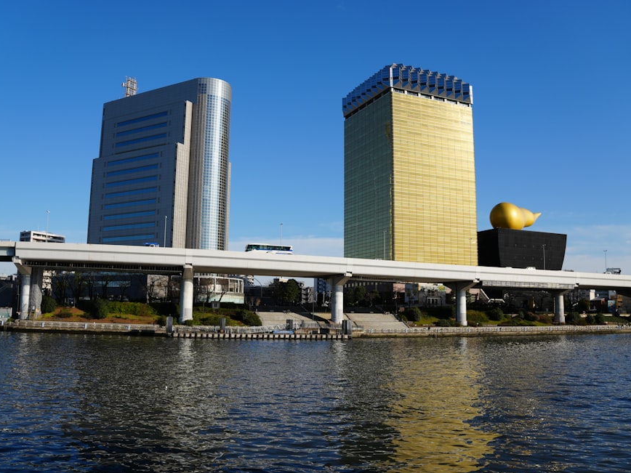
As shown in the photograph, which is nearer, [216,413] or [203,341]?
[216,413]

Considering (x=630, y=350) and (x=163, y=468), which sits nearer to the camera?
(x=163, y=468)

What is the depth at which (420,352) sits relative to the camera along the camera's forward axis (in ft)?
223

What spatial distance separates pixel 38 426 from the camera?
84.9 feet

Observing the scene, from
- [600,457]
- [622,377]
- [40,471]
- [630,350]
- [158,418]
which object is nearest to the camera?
[40,471]

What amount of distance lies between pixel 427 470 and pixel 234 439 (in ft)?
29.7

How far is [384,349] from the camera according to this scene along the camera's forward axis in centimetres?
6998

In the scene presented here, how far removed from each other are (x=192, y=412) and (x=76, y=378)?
48.5 ft

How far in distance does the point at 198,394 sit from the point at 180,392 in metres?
1.47

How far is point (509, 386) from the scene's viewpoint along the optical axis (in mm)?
41514

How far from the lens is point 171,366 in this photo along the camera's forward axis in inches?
1887

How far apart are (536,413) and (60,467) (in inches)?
1009

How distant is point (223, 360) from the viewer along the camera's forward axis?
53.8 m

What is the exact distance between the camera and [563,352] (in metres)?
71.4

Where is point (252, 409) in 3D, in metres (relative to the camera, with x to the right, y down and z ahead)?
(-3.71, 10.20, 30.80)

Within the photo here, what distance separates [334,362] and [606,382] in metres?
24.3

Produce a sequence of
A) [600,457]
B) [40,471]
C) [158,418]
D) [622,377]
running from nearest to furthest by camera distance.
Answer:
[40,471], [600,457], [158,418], [622,377]

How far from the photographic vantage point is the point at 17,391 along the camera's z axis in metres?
33.6

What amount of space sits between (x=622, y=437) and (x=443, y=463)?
440 inches

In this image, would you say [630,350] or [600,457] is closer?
[600,457]

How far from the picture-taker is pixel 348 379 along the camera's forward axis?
43.0 metres

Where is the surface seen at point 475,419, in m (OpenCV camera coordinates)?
(8.94, 10.25, 29.68)

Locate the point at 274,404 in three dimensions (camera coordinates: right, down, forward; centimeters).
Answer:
(-254, 1037, 3230)
